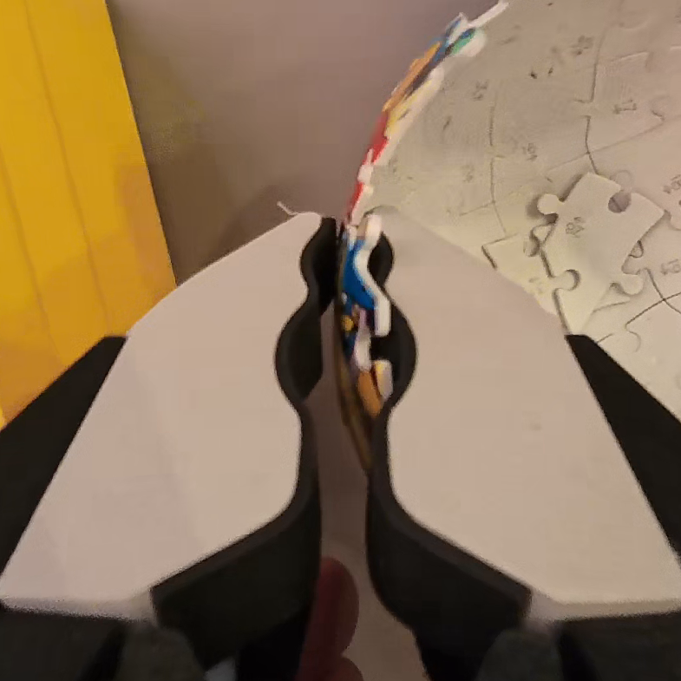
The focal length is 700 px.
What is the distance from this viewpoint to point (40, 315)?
151 mm

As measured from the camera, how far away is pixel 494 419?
8.3 cm

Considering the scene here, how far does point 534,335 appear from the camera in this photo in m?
0.09

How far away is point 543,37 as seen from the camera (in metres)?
0.14

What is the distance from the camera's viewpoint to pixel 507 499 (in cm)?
7.4

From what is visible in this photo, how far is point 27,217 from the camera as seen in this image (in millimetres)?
151
